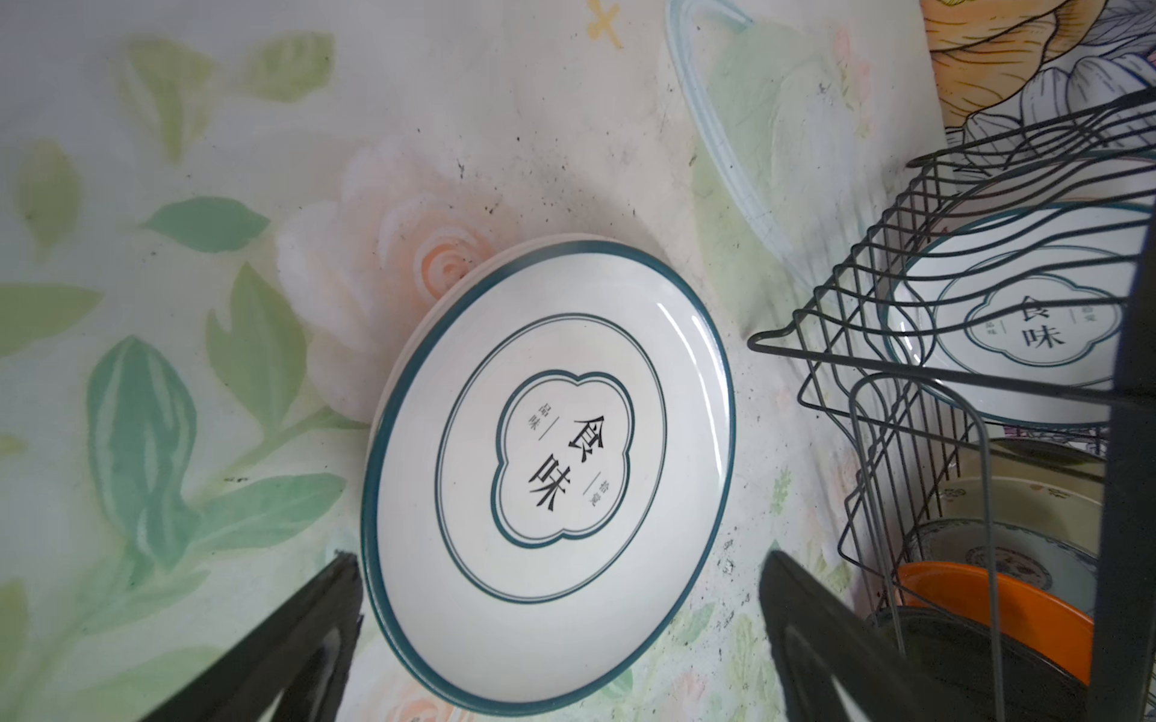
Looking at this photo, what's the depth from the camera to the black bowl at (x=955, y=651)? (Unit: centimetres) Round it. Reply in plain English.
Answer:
I'd estimate 31cm.
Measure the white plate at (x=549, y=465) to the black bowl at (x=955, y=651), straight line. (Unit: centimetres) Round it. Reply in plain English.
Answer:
approx 38cm
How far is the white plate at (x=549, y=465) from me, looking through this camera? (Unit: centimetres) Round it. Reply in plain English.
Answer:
About 17cm from the camera.
